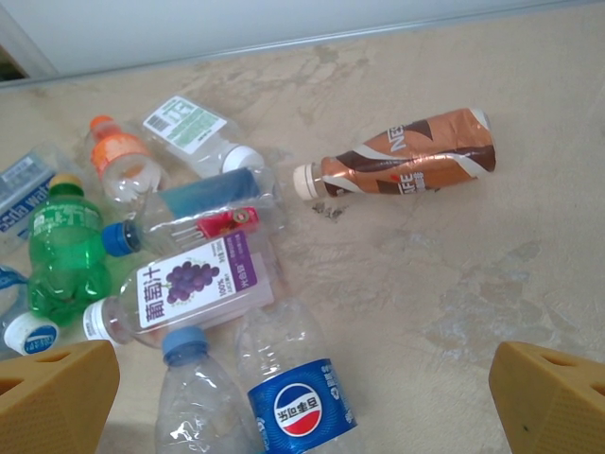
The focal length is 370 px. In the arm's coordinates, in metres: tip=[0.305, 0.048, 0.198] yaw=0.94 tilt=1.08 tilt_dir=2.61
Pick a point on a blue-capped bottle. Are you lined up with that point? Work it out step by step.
Blue-capped bottle: pixel (301, 409)
Where the gripper would land, going straight down: (352, 427)
Error right in the picture ~ -0.026 m
Error up in the picture ~ 0.007 m
Picture right, in the arm's axes = (cos(yaw), sin(yaw)) = (cos(0.94), sin(0.94)) = (0.590, 0.808)
Picture up, in the arm's axes = (-sin(yaw), cos(yaw)) = (-0.808, 0.590)
Move = error right * picture right + error up * picture up = -0.026 * (0.590, 0.808) + 0.007 * (-0.808, 0.590) = (-0.021, -0.017) m
Target = tip + move = (0.305, 0.048) + (-0.021, -0.017) = (0.284, 0.031) m
Distance to move = sqrt((-0.021)**2 + (-0.017)**2) = 0.027 m
Lined up (within 0.02 m)? 0.027 >= 0.02, so no
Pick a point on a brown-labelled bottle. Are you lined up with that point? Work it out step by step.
Brown-labelled bottle: pixel (444, 150)
Where the gripper would land, going straight down: (352, 427)
Error right in the picture ~ 0.085 m
Error up in the picture ~ 0.184 m
Picture right, in the arm's axes = (cos(yaw), sin(yaw)) = (cos(0.94), sin(0.94)) = (0.590, 0.808)
Picture up, in the arm's axes = (-sin(yaw), cos(yaw)) = (-0.808, 0.590)
Move = error right * picture right + error up * picture up = 0.085 * (0.590, 0.808) + 0.184 * (-0.808, 0.590) = (-0.099, 0.177) m
Target = tip + move = (0.305, 0.048) + (-0.099, 0.177) = (0.206, 0.225) m
Distance to move = sqrt((-0.099)**2 + 0.177**2) = 0.203 m
Lined up (within 0.02 m)? 0.203 >= 0.02, so no
